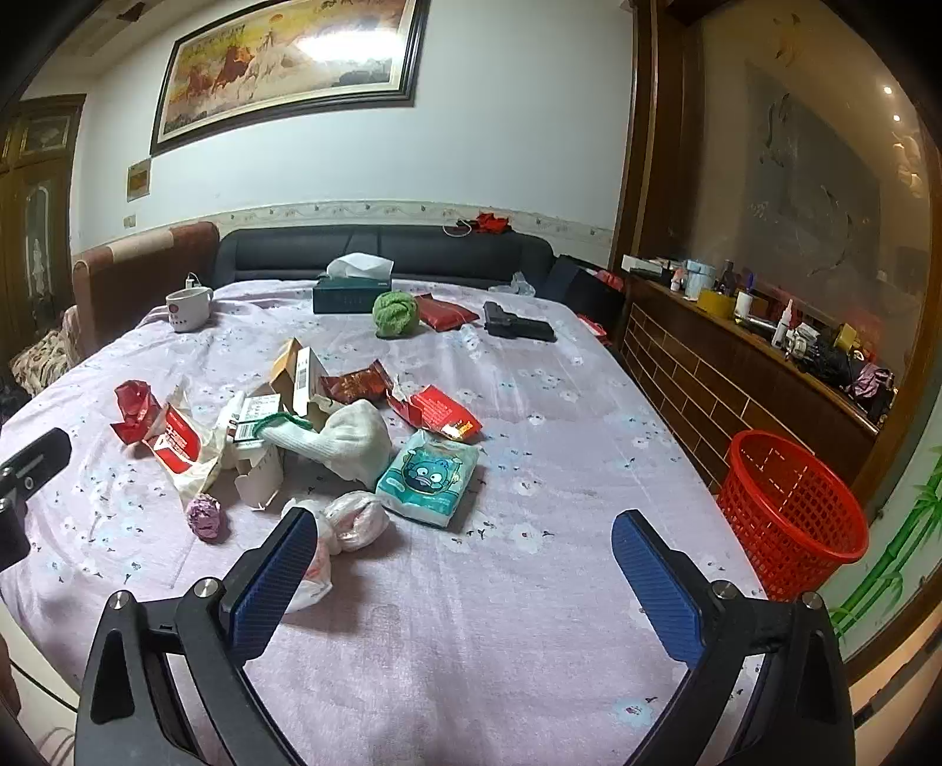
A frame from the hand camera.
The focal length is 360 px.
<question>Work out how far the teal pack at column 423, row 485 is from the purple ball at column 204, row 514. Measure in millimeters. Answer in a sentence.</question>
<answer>The purple ball at column 204, row 514 lies at a distance from the teal pack at column 423, row 485 of about 154 mm.</answer>
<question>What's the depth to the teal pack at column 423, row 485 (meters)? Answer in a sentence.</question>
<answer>Seen from the camera, the teal pack at column 423, row 485 lies at a depth of 0.25 m.</answer>
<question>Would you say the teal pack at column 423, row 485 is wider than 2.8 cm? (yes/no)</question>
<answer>Yes</answer>
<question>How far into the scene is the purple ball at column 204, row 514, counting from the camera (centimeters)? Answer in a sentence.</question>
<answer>In camera coordinates, the purple ball at column 204, row 514 has a depth of 18 cm.</answer>
